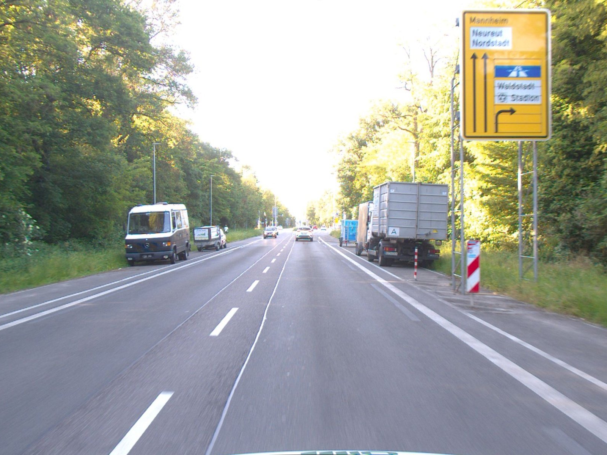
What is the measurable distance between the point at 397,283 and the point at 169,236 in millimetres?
13663

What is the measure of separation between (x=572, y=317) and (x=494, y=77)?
586 cm

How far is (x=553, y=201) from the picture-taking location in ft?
78.2

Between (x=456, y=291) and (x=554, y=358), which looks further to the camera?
(x=456, y=291)

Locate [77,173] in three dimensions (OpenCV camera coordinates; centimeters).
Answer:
(-1240, -283, 3382)

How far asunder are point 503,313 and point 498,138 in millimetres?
4553

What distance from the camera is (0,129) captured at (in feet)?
81.8

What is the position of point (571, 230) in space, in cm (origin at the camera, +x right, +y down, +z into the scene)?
(1051, 13, 2380)

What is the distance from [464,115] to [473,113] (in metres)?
0.20

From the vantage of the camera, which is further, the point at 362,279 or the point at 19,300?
the point at 362,279

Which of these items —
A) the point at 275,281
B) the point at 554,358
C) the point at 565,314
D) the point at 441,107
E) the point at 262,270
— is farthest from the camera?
the point at 441,107

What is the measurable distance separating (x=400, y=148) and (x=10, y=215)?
54003 mm

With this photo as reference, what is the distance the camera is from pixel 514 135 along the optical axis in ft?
46.4

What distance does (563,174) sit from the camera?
76.9ft

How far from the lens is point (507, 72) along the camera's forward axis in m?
14.1

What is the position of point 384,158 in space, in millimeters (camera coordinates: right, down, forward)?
(9843, -8004, 74176)

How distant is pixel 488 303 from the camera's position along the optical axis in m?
12.3

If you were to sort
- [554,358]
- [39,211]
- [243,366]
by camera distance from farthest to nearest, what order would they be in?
1. [39,211]
2. [554,358]
3. [243,366]

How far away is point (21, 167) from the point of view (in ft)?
87.0

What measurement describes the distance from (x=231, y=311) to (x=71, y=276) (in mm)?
11783

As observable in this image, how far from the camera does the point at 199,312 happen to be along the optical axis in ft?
36.0

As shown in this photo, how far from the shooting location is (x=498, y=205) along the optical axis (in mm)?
31435
